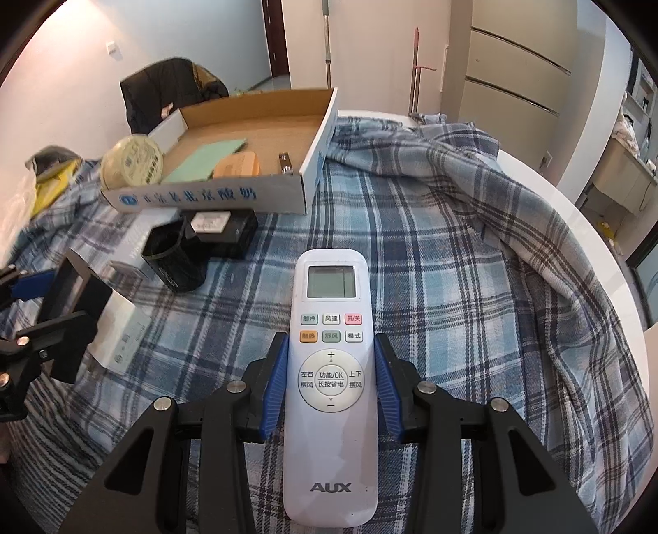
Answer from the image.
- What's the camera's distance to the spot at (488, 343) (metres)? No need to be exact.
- 0.13 metres.
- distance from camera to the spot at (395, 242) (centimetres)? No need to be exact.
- 17 centimetres.
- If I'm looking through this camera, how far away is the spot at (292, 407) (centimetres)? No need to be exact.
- 10 centimetres.
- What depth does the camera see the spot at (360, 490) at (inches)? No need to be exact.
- 3 inches.
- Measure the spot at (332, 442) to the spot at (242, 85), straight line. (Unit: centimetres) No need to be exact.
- 382 centimetres.
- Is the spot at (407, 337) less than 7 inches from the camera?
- Yes.
